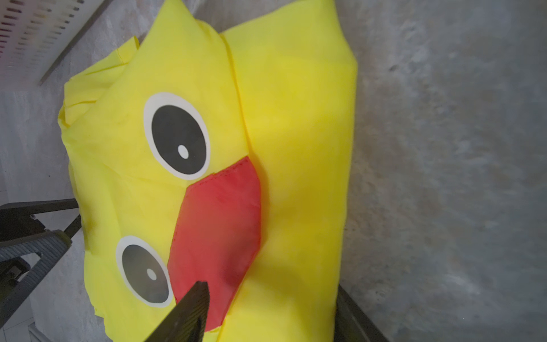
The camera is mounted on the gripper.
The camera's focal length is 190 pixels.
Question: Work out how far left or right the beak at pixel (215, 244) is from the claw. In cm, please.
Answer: 3.0 centimetres left.

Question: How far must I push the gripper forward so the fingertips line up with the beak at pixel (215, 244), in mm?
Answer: 19 millimetres.

